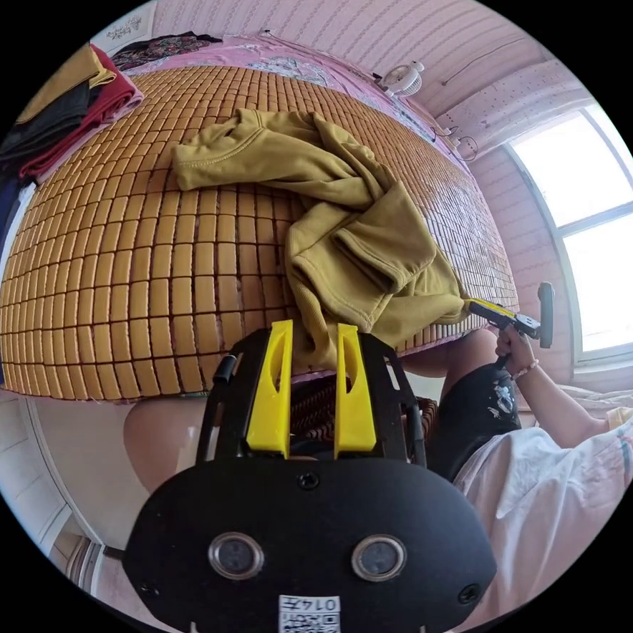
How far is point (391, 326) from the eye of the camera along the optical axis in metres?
0.316

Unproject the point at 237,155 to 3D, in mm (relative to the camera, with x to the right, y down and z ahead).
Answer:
(-110, -226, 218)

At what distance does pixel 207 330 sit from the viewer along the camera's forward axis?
219 mm

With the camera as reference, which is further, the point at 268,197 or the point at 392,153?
the point at 392,153

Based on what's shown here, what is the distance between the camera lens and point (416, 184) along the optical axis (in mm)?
517

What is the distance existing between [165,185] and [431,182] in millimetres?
813

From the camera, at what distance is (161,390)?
193mm

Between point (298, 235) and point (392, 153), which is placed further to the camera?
point (392, 153)

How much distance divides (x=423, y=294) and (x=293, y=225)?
29.5 centimetres

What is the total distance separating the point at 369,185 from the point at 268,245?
0.632 feet

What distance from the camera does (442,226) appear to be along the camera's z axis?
52.6 centimetres

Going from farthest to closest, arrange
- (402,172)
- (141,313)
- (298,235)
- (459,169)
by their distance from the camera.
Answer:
(459,169)
(402,172)
(298,235)
(141,313)

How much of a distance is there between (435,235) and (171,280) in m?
0.621

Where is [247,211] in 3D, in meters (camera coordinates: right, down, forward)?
(-0.102, -0.155, 0.266)

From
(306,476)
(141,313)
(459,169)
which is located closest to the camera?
(306,476)

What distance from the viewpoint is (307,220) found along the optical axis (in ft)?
0.902

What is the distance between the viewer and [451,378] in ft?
1.660

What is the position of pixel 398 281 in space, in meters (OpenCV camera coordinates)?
(0.121, -0.053, 0.282)

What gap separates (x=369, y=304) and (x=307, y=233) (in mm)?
136

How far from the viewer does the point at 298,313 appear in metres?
0.274

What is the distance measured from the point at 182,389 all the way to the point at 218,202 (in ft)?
0.855

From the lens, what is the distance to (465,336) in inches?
21.84

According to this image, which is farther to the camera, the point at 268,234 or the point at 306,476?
the point at 268,234
